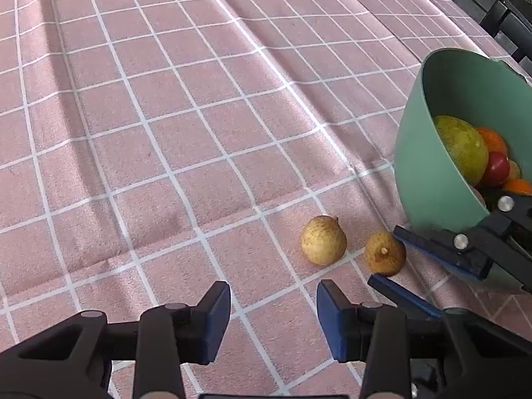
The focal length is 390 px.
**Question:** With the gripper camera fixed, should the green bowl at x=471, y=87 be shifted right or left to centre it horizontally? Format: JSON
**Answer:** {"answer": "left"}

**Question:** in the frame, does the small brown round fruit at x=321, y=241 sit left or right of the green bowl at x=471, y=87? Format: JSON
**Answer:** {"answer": "left"}

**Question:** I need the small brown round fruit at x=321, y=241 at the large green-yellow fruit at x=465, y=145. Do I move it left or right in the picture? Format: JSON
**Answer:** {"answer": "right"}

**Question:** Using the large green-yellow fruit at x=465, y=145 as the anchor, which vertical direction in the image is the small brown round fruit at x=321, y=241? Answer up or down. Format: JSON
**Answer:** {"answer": "down"}

